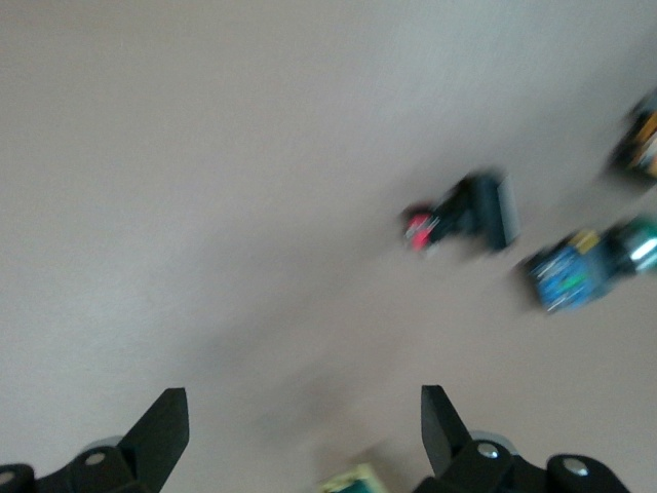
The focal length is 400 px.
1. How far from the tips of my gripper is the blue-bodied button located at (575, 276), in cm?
Roughly 18.8 centimeters.
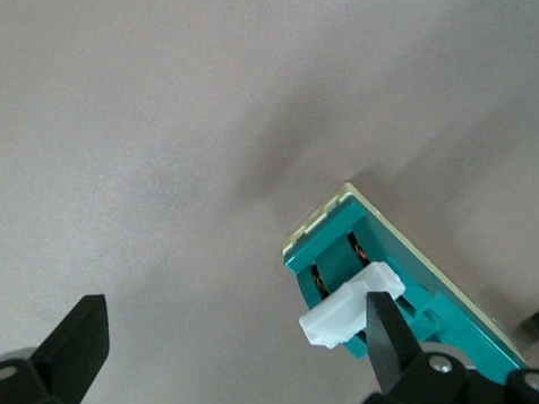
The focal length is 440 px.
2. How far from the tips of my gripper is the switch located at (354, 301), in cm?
Roughly 4.4 centimeters.
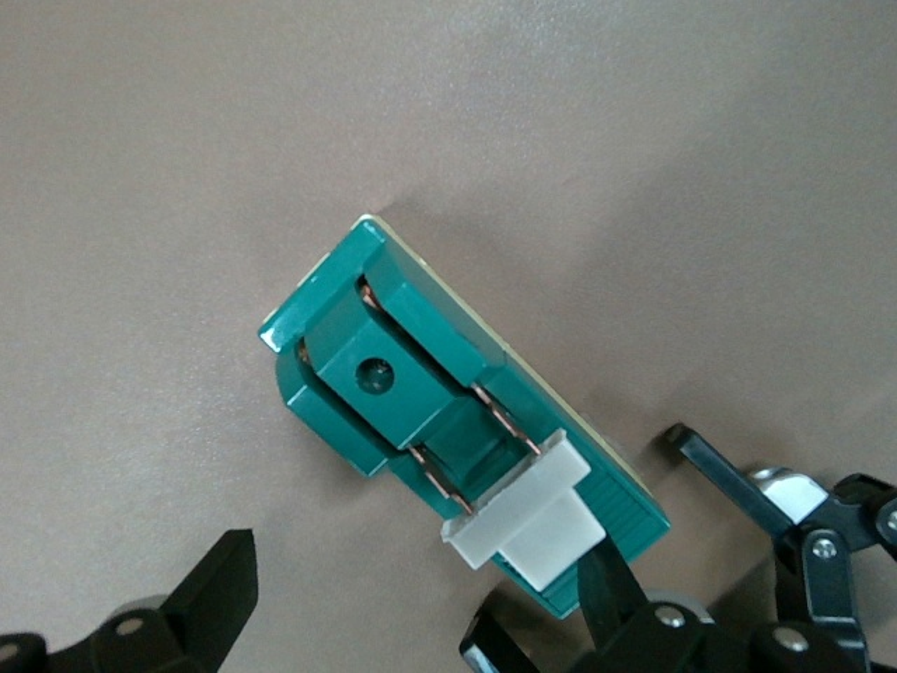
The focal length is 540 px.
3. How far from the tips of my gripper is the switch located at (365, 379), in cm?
Roughly 6.5 centimeters.
